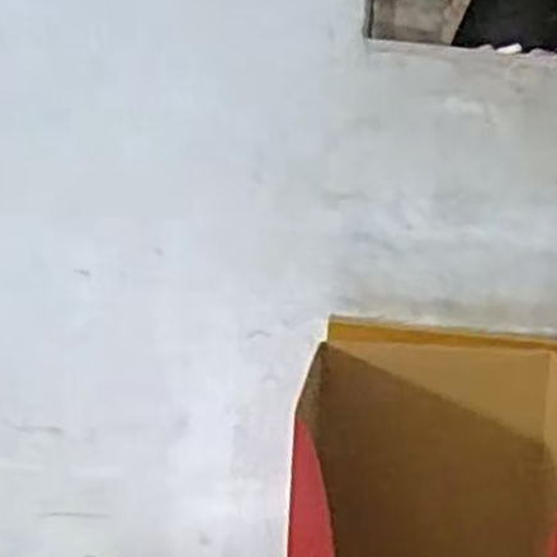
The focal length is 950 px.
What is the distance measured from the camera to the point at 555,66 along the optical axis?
809 millimetres

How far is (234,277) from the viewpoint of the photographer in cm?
85.9

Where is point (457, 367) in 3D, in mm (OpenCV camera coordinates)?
(158, 78, 824)

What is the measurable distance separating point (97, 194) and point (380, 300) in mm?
262

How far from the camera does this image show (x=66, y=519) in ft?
2.985

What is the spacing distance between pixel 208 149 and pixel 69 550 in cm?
39.6

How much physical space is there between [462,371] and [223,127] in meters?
0.295

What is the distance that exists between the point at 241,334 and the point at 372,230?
158 millimetres

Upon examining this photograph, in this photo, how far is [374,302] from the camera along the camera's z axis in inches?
32.89

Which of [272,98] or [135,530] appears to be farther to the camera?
[135,530]

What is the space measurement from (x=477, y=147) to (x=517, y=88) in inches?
2.40

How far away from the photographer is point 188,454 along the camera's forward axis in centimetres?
89.9

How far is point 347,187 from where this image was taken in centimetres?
82.5

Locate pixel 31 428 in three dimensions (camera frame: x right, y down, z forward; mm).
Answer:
(-222, 137, 895)

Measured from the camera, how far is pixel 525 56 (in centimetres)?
83.5

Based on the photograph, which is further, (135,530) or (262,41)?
(135,530)

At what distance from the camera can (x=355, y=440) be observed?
840 millimetres

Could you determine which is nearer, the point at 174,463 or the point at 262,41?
the point at 262,41

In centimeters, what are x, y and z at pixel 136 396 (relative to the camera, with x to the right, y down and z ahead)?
(-12.8, 10.8, 89.0)

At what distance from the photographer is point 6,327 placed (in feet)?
2.892

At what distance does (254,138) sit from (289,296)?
0.141 m
